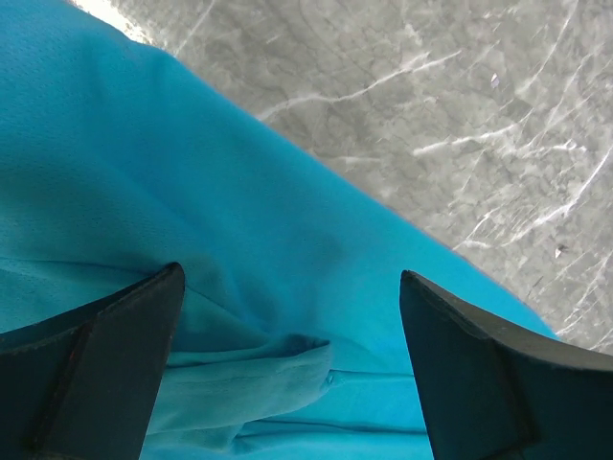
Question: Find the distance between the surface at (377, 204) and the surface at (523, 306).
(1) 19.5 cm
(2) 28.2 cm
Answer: (1)

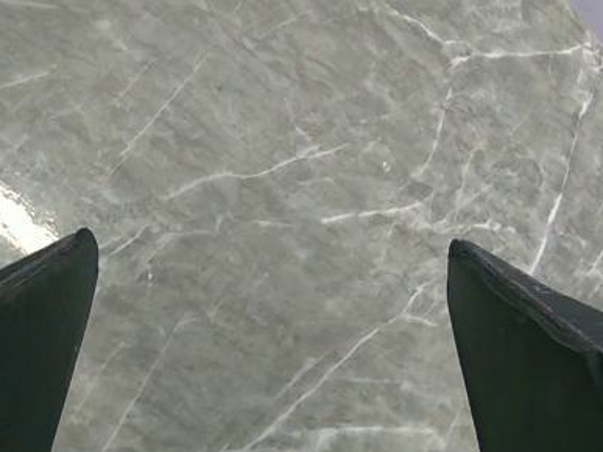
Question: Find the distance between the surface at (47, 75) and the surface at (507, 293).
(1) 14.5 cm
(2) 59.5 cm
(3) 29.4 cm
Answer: (3)

